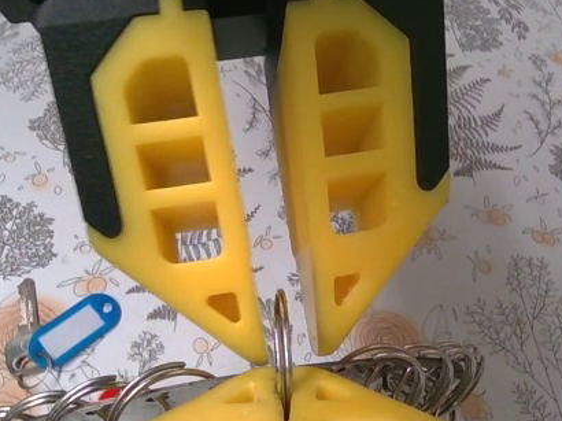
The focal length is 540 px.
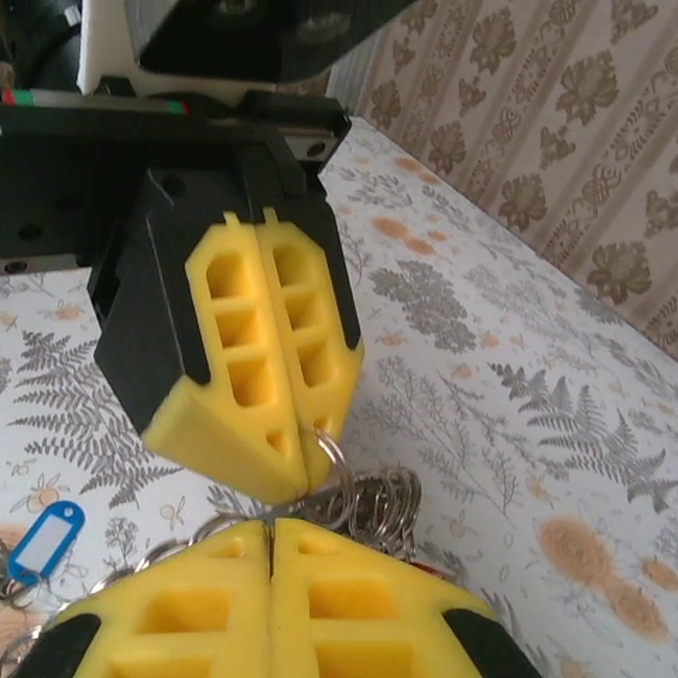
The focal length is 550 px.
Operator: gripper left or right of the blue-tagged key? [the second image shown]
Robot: right
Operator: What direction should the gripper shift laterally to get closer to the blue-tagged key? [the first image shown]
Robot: left
